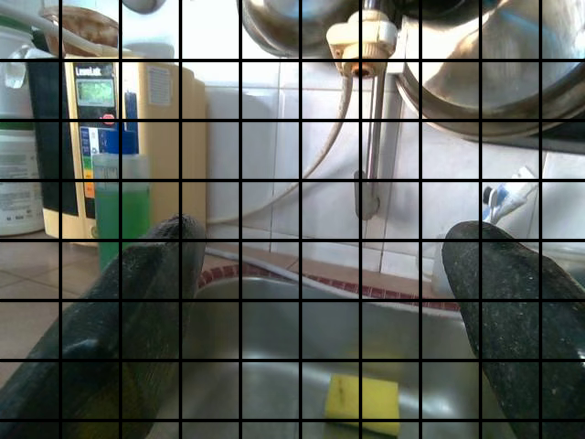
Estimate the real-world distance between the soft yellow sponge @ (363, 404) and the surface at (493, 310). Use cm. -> Looks like 46.9 cm.
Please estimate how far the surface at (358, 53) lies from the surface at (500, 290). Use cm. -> Straight line: 31.7 cm.
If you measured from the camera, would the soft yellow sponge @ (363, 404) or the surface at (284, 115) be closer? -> The soft yellow sponge @ (363, 404) is the nearer one.
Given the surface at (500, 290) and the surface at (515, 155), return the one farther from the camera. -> I'd go with the surface at (515, 155).
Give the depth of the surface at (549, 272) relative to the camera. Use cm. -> Somewhere near 7.0 cm.
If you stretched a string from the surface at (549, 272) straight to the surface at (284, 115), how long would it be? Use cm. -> I'd say 55.5 cm.
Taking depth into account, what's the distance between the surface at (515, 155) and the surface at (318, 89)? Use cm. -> It's about 29.4 cm.
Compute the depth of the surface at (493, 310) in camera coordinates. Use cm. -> It's 7.6 cm away.
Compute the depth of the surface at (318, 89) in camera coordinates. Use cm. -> The depth is 56.9 cm.
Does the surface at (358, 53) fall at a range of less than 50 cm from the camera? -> Yes
